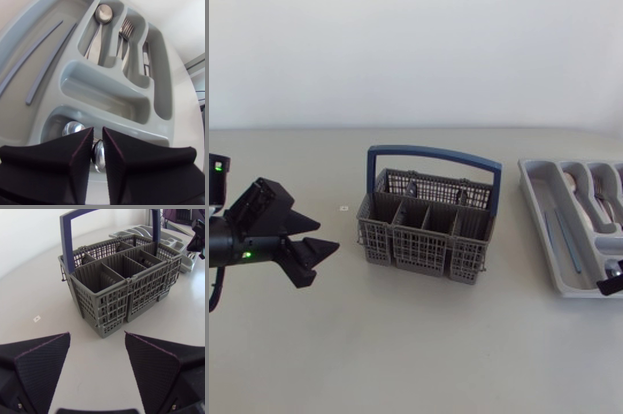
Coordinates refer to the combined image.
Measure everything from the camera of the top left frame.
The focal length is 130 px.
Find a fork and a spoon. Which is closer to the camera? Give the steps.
Fork: at (127, 28), depth ≈ 28.2 cm
Spoon: at (72, 128), depth ≈ 13.8 cm
Comparison: 13.8 < 28.2
Closer to the camera: spoon
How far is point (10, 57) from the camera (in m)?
0.137
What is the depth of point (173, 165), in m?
0.040
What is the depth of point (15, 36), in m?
0.127
